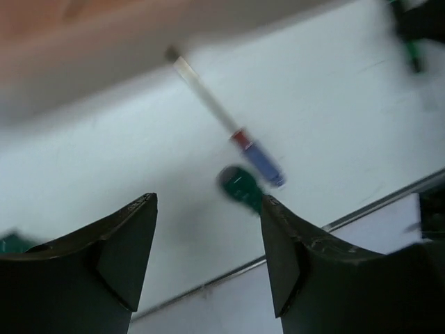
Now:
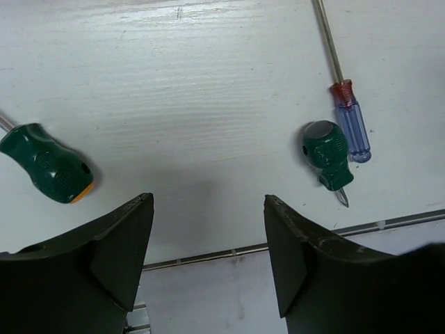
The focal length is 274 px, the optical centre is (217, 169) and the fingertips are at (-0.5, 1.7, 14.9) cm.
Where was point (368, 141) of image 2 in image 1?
[280, 167]
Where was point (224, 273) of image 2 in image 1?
[200, 307]
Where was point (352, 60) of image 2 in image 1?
[239, 113]
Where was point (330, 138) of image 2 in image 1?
[238, 177]
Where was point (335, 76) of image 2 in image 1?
[231, 128]
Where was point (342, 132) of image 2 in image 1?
[250, 169]
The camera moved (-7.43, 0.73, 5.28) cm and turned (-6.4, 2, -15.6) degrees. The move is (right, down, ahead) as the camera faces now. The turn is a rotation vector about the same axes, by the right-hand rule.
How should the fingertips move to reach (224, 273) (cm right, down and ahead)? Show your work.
Match in image 1: (200, 307)
Lens distortion: small
Corrected for the turn = (200, 307) rotated by (6.4, -2, 15.6) degrees = (160, 261)
Disparity in x = 160 − 224 = -64 px
Pixels from centre = 160 − 217 = -57 px
Depth = (focal length × move right − pixels from centre × move ahead) ÷ disparity = (274 × (-7.43) − (-57) × 5.28) ÷ (-64) = (-2035.82 − (-300.96)) ÷ (-64) = -1734.86 ÷ (-64) = 27.1 cm
Right of the camera = (x − centre x) × depth ÷ focal length = (224 − 217) × 27.1 ÷ 274 = 0.7 cm
Down from the camera = (y − centre y) × depth ÷ focal length = (273 − 169) × 27.1 ÷ 274 = 10.3 cm
Offset = (right, down, depth) − fingertips = (0.7, 10.3, 27.1) − (-0.5, 1.7, 14.9) = (1.2, 8.6, 12.2) cm
Would the fingertips close on that exact spot? no
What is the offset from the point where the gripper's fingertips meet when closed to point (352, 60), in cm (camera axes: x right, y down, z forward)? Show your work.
Match in image 1: (239, 113)
Lens distortion: small
Corrected for the turn = (239, 113) rotated by (6.4, -2, 15.6) degrees = (249, 88)
Disparity in x = 249 − 352 = -103 px
Pixels from centre = 249 − 217 = 32 px
Depth = (focal length × move right − pixels from centre × move ahead) ÷ disparity = (274 × (-7.43) − 32 × 5.28) ÷ (-103) = (-2035.82 − 168.96) ÷ (-103) = -2204.78 ÷ (-103) = 21.4 cm
Right of the camera ≈ 10.7 cm
Down from the camera ≈ -8.7 cm
Offset = (right, down, depth) − fingertips = (10.7, -8.7, 21.4) − (-0.5, 1.7, 14.9) = (11.2, -10.4, 6.5) cm
Would the fingertips close on that exact spot? no
